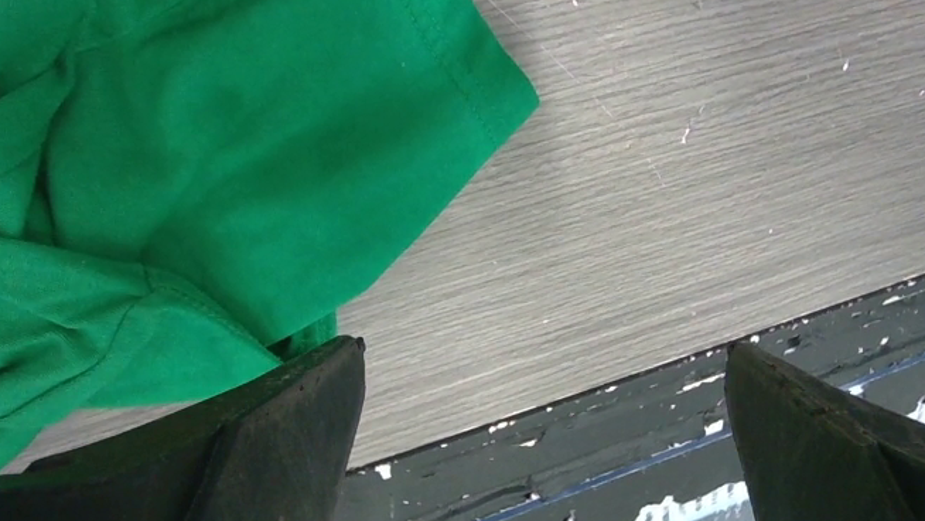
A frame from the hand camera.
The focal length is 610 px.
gap fingertips the green cloth near <236, 142>: 11.2 cm
